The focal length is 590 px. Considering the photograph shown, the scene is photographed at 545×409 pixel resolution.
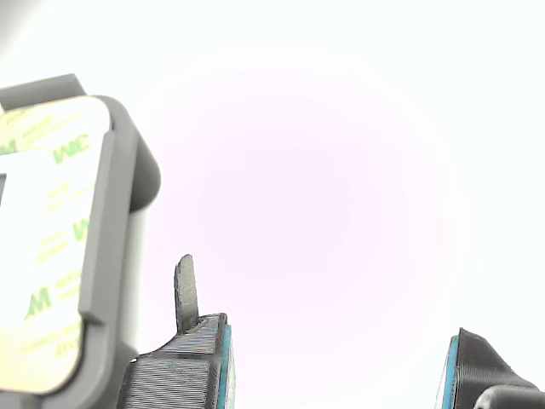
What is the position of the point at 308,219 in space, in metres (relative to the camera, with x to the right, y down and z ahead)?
(0.013, 0.001, 0.303)

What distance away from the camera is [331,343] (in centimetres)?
27.3

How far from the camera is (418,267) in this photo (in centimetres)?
28.2

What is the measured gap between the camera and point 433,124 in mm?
315

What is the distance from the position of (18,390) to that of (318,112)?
0.221 metres

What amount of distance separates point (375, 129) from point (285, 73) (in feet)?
0.224

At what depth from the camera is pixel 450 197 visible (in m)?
0.295

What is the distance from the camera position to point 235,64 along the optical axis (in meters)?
0.356

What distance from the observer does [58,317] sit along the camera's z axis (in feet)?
0.780

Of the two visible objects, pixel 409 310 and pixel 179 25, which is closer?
pixel 409 310

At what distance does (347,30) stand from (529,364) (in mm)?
230

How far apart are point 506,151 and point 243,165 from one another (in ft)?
0.480

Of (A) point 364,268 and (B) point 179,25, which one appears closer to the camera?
(A) point 364,268

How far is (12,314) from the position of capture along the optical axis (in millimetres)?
247

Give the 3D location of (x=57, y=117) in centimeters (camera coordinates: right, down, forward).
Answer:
(-12.0, -5.4, 28.7)

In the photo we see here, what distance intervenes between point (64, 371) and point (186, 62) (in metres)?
0.217

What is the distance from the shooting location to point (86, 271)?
238 millimetres

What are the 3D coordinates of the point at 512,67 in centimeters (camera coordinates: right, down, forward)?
(14.2, -9.3, 32.5)

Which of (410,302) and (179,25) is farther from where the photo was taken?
(179,25)

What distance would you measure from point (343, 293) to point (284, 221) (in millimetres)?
50

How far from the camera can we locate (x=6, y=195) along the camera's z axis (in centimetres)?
27.3
